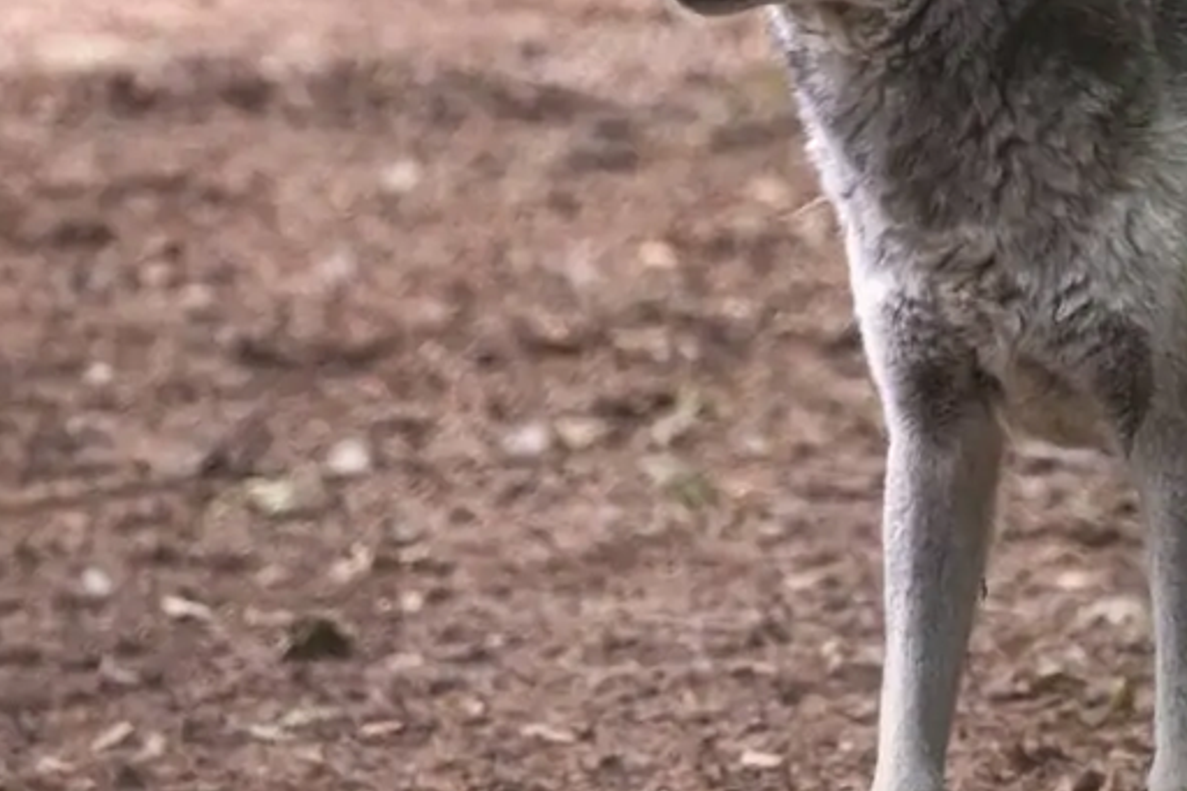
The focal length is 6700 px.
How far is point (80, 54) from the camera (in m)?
21.016
